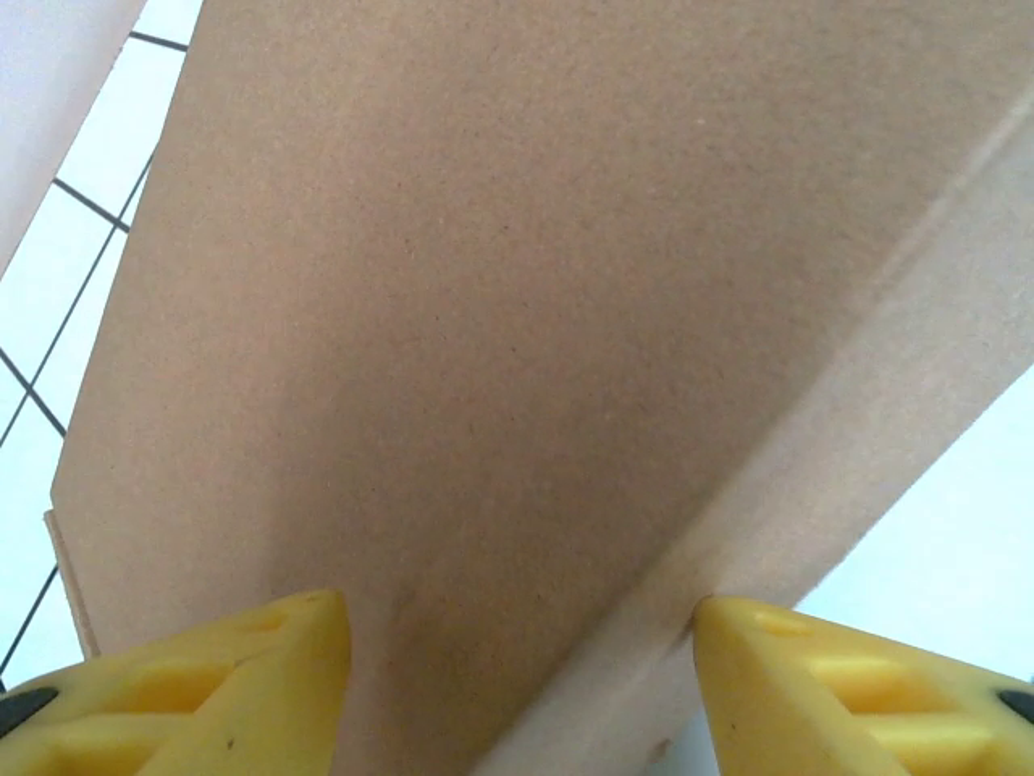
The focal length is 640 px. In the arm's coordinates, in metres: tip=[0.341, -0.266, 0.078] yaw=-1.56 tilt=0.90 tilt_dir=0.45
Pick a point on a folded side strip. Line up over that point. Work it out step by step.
Folded side strip: pixel (743, 534)
Where the gripper would land: (523, 624)
Gap right in the picture ≈ 0.032 m
Gap up in the picture ≈ 0.012 m
Picture right, in the arm's axes = (cos(yaw), sin(yaw)) = (cos(-1.56), sin(-1.56)) = (0.011, -1.000)
Picture up, in the arm's axes = (-sin(yaw), cos(yaw)) = (1.000, 0.011)
Move = gap right × picture right + gap up × picture up = 0.032 × (0.011, -1.000) + 0.012 × (1.000, 0.011) = (0.012, -0.032) m
Target = tip + move = (0.341, -0.266) + (0.012, -0.032) = (0.353, -0.298) m
Distance to move = √(0.012² + (-0.032)²) = 0.034 m
Lined up before moving (within 0.02 m)? 0.034 ≥ 0.02, so no
